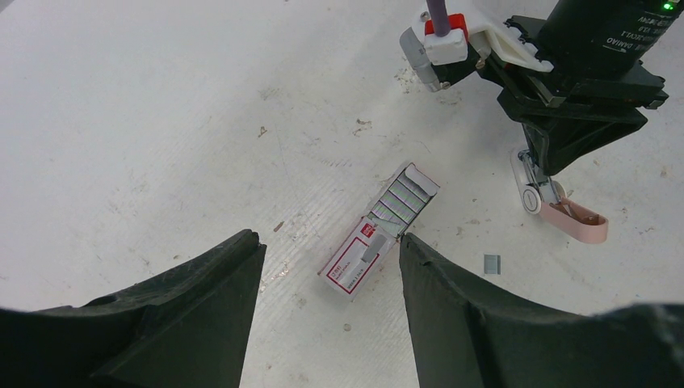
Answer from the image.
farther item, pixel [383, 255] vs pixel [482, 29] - Pixel [383, 255].
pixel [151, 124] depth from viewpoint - 33.4 centimetres.
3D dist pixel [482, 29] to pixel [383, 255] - 18.9 centimetres.
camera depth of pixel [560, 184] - 33.3 centimetres.
